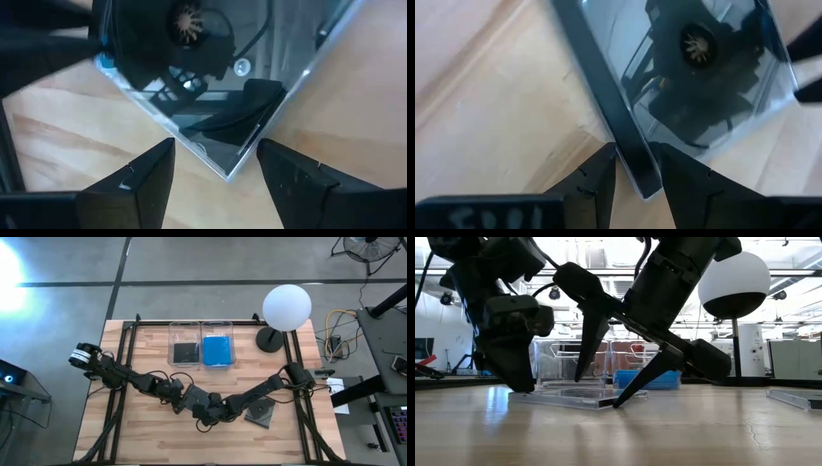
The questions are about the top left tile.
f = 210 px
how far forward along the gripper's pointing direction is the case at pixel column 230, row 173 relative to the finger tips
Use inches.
0.2 in
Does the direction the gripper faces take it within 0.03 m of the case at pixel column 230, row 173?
yes
